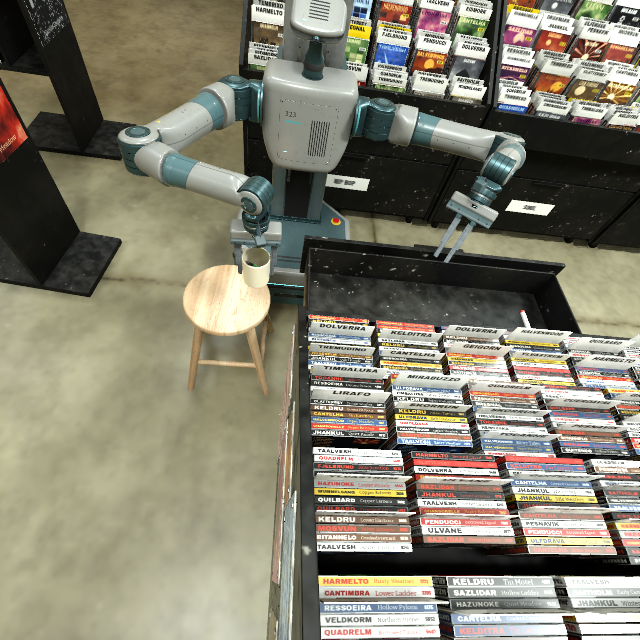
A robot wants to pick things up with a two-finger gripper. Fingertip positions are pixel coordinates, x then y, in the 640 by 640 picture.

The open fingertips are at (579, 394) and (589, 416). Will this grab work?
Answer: Yes

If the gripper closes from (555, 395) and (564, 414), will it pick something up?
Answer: No

